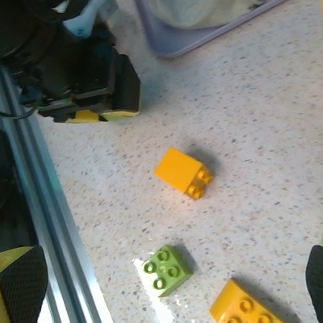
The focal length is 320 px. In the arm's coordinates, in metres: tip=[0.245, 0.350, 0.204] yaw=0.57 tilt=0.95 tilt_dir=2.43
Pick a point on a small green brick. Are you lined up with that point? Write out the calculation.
Small green brick: pixel (164, 266)
Going straight down, the gripper lands at: (264, 281)
Gap right in the image ~ -0.080 m
Gap up in the image ~ 0.013 m
Image right, in the arm's axes = (cos(yaw), sin(yaw)) = (cos(0.57), sin(0.57)) = (0.842, 0.540)
Image up, in the arm's axes = (-sin(yaw), cos(yaw)) = (-0.540, 0.842)
Move = gap right * image right + gap up * image up = -0.080 * (0.842, 0.540) + 0.013 * (-0.540, 0.842) = (-0.074, -0.032) m
Target = tip + move = (0.245, 0.350) + (-0.074, -0.032) = (0.171, 0.318) m
Distance to move = sqrt((-0.074)**2 + (-0.032)**2) = 0.081 m
Lined up (within 0.02 m)? 0.081 >= 0.02, so no
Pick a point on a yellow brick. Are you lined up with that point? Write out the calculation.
Yellow brick: pixel (184, 172)
Going straight down, the gripper lands at: (264, 281)
Gap right in the image ~ -0.055 m
Gap up in the image ~ 0.090 m
Image right, in the arm's axes = (cos(yaw), sin(yaw)) = (cos(0.57), sin(0.57)) = (0.842, 0.540)
Image up, in the arm's axes = (-sin(yaw), cos(yaw)) = (-0.540, 0.842)
Move = gap right * image right + gap up * image up = -0.055 * (0.842, 0.540) + 0.090 * (-0.540, 0.842) = (-0.095, 0.046) m
Target = tip + move = (0.245, 0.350) + (-0.095, 0.046) = (0.150, 0.396) m
Distance to move = sqrt((-0.095)**2 + 0.046**2) = 0.106 m
Lined up (within 0.02 m)? 0.106 >= 0.02, so no
